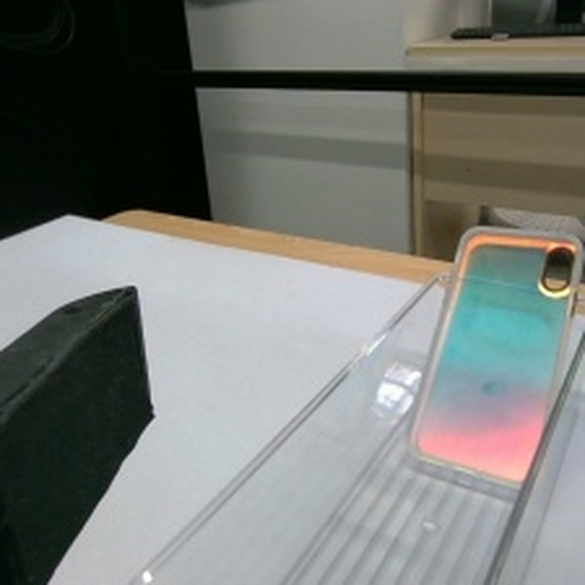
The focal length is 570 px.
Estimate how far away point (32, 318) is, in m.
0.490
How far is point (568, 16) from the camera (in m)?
1.727
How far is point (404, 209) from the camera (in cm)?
168.6
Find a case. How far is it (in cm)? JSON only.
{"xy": [334, 513], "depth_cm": 28.4}
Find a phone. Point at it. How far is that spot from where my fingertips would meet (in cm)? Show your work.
Where the fingertips would meet: pixel (399, 305), depth ≈ 11.2 cm
Phone: pixel (495, 370), depth ≈ 32.0 cm
Forward = object depth − fingertip depth = 32.0 − 11.2 = 20.8 cm
Right of the fingertips ≈ 7.1 cm
Down from the fingertips ≈ 4.9 cm
Distance = √(forward² + right² + down²) = √(20.8² + 7.1² + 4.9²) = 22.5 cm
